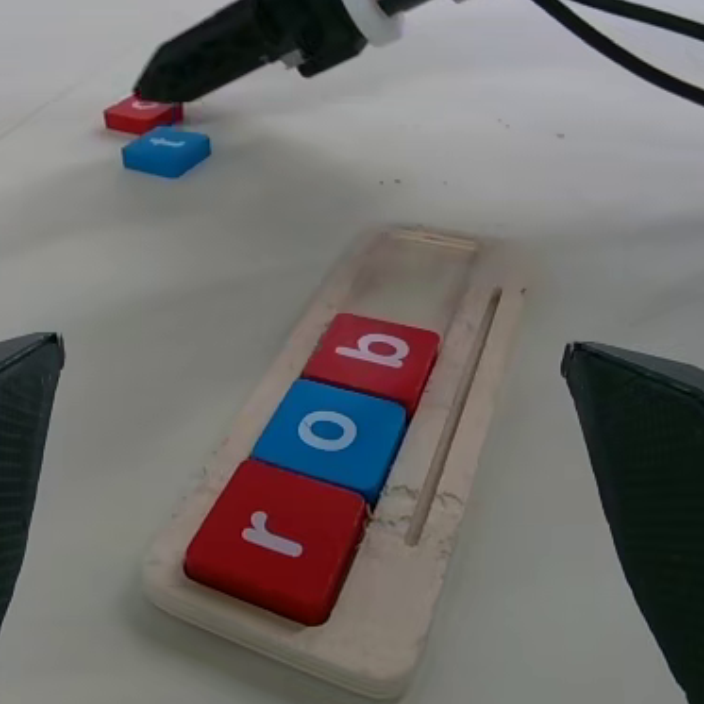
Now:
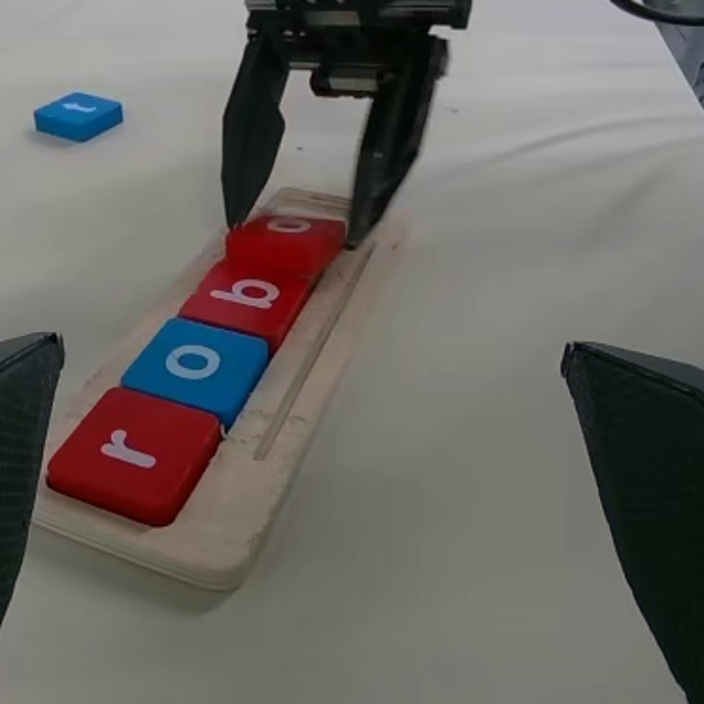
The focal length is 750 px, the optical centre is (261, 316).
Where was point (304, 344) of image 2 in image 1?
[441, 407]
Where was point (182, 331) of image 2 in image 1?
[311, 394]
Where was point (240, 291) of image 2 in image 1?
[367, 347]
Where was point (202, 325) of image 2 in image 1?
[332, 387]
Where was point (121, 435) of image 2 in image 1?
[262, 517]
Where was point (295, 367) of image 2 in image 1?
[435, 434]
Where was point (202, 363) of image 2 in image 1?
[338, 432]
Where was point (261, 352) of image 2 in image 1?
[398, 417]
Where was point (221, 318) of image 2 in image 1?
[351, 378]
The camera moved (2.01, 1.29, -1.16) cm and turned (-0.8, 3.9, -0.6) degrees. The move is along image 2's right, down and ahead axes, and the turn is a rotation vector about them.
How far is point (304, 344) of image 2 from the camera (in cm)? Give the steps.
In image 1: (441, 407)
Lens distortion: small
Corrected for the turn = (441, 407) rotated by (0.8, -3.9, 0.6) degrees = (387, 397)
Disparity in x = 387 - 304 = 83 px
Pixels from centre = 387 - 261 = 126 px
Depth = (focal length × move right - pixels from centre × move ahead) / disparity = (750 × 2.01 - 126 × (-1.16)) / 83 = (1507.5 - (-146.16)) / 83 = 1653.66 / 83 = 19.9 cm
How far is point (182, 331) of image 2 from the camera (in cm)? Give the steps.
In image 1: (311, 394)
Lens distortion: small
Corrected for the turn = (311, 394) rotated by (0.8, -3.9, 0.6) degrees = (259, 384)
Disparity in x = 259 - 182 = 77 px
Pixels from centre = 259 - 261 = -2 px
Depth = (focal length × move right - pixels from centre × move ahead) / disparity = (750 × 2.01 - (-2) × (-1.16)) / 77 = (1507.5 - 2.32) / 77 = 1505.18 / 77 = 19.5 cm
